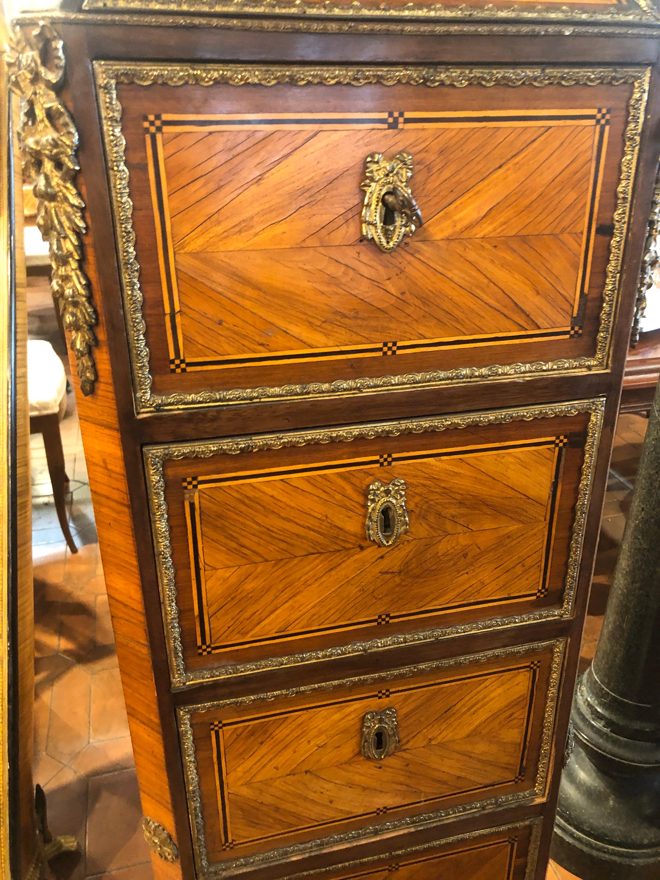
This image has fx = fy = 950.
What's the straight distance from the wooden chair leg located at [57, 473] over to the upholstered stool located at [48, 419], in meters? Roughly 0.150 m in a straight line.
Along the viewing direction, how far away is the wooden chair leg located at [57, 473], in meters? That's 1.871 m.
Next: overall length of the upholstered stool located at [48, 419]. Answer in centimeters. Roughly 40.0 cm at its longest.
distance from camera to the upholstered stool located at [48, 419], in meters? The camera is 1.763 m from the upholstered stool located at [48, 419].
